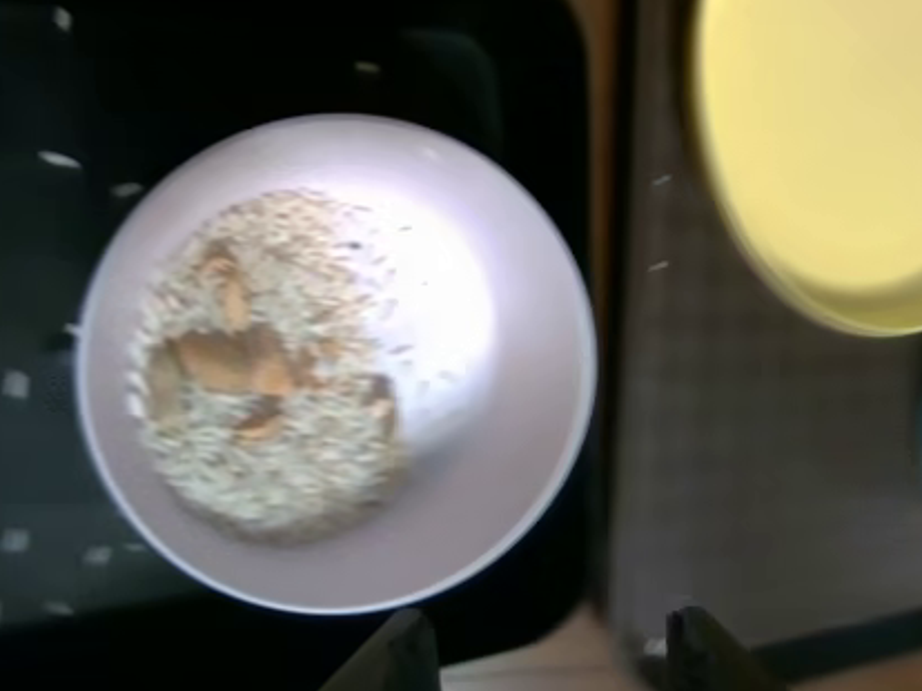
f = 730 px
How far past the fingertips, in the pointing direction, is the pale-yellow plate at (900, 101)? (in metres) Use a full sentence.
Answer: Along where the gripper points, the separation between its tips and the pale-yellow plate is 0.223 m.
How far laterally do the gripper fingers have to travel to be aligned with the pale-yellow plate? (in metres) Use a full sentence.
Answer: Laterally, the pale-yellow plate lies away from the gripper tips by 0.136 m right.
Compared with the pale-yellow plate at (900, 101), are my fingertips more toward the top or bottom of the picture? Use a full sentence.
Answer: The fingertips are nearer the bottom of the picture than the pale-yellow plate at (900, 101).
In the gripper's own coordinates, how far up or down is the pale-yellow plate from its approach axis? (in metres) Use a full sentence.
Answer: In the eye-in-hand camera, the up/down gap between the gripper's aim and the pale-yellow plate is 0.050 m up.
